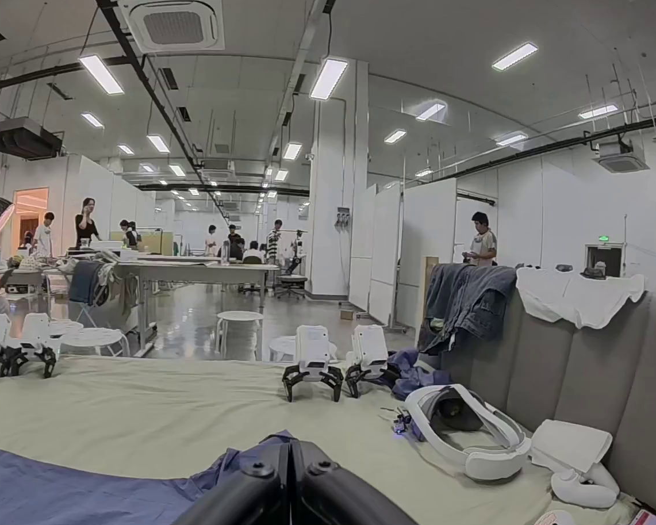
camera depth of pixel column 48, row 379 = 2 ft.
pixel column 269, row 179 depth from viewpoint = 24 ft.
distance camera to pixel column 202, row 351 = 9 ft.
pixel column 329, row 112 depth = 20 ft.
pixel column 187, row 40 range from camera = 10 ft.
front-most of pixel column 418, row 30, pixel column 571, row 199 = Pixel column 418, row 30.
